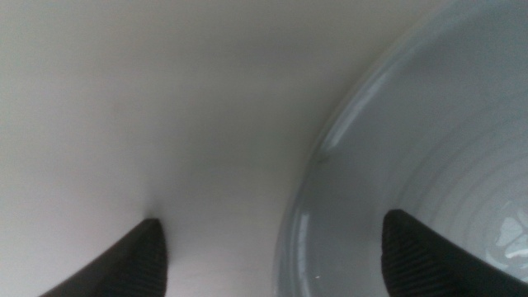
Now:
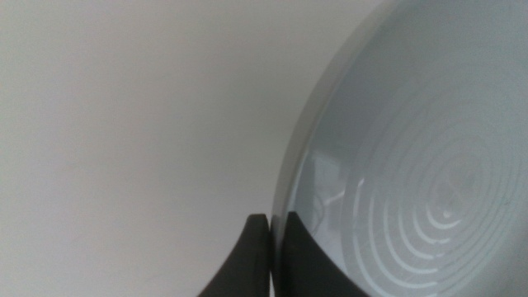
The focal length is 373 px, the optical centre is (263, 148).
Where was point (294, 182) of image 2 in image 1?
moved
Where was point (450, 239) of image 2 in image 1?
out of view
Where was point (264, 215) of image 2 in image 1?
moved
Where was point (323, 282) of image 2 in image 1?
on the gripper
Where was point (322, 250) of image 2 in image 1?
on the gripper
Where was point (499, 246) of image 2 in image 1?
out of view
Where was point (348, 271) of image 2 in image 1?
on the gripper
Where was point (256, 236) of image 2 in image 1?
on the gripper
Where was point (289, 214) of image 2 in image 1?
on the gripper
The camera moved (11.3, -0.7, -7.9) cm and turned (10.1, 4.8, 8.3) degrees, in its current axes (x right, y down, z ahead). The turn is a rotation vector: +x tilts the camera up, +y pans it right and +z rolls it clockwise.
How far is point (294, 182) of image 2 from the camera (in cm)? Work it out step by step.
In image 1: it moved, so can't triangulate
Depth by eye: about 14.4 cm
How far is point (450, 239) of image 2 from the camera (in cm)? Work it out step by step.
In image 1: out of view, so can't triangulate
Depth by eye: about 17.0 cm
